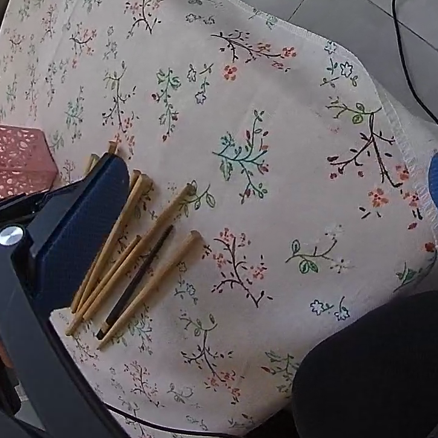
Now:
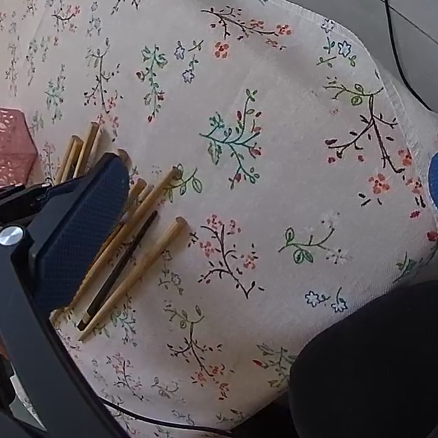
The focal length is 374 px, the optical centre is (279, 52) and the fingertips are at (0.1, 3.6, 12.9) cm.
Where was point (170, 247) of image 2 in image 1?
[186, 259]
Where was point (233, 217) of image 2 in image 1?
[243, 230]
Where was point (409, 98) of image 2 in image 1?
[409, 115]
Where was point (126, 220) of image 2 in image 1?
[144, 233]
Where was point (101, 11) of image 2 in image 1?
[117, 35]
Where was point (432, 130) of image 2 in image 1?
[429, 146]
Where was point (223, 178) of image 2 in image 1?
[234, 193]
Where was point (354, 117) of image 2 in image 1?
[354, 135]
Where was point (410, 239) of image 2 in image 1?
[409, 250]
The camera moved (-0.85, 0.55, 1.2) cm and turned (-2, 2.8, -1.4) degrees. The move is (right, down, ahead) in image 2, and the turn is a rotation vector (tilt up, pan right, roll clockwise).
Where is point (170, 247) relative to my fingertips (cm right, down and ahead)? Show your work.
Match in image 1: (186, 259)
Lens distortion: too large to triangulate
Depth by eye ≈ 22.2 cm
Right of the camera ≈ -7.4 cm
Down from the camera ≈ 13.3 cm
From the fingertips = (right, down, depth) − fingertips = (-7.4, 13.3, 22.2) − (0.1, 3.6, 12.9) = (-7.5, 9.7, 9.3) cm
Between the fingers? no
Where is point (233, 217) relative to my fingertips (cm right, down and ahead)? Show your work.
Match in image 1: (243, 230)
Lens distortion: noticeable, but triangulation still works here
With the camera's turn undone = (243, 230) rotated by (2, -2.8, 1.4) degrees = (221, 214)
Shift in x = 221 − 233 = -12 px
Pixels from centre = 221 − 279 = -58 px
Depth = (focal length × move right − pixels from centre × move ahead) / shift = (374 × (-0.85) − (-58) × 1.2) / (-12) = (-317.9 − (-69.6)) / (-12) = -248.3 / (-12) = 20.7 cm
Right of the camera ≈ -2.7 cm
Down from the camera ≈ 9.9 cm
From the fingertips = (right, down, depth) − fingertips = (-2.7, 9.9, 20.7) − (0.1, 3.6, 12.9) = (-2.8, 6.3, 7.8) cm
Between the fingers? no
